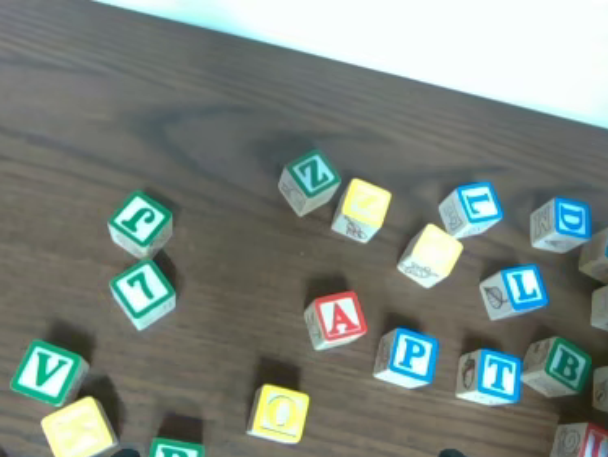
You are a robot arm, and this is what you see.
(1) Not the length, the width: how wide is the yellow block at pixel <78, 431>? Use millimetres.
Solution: 32
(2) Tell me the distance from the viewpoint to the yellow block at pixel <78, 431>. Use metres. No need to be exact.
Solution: 0.29
